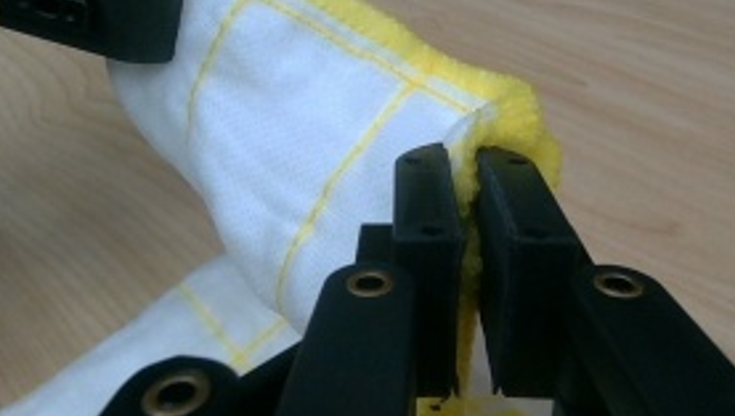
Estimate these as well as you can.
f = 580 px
distance the surface at 510,208 to the surface at 566,17 (mm)	283
further back: the surface at 83,160 or the surface at 481,279	surface at 83,160
the surface at 566,17 depth (mm)	320
which nearer the surface at 189,274 vs the surface at 510,208	surface at 510,208
straight-line distance the surface at 481,279 to the surface at 656,9 (mm)	299
